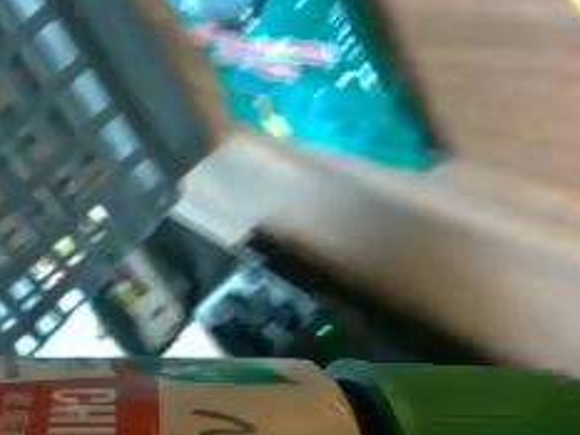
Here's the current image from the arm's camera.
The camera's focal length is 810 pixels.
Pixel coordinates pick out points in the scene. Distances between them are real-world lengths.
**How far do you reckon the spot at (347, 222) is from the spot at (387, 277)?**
3.9 centimetres

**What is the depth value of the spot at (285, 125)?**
38.2 centimetres

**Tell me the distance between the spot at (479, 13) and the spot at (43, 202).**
31.7 centimetres

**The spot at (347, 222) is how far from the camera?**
45.6 centimetres

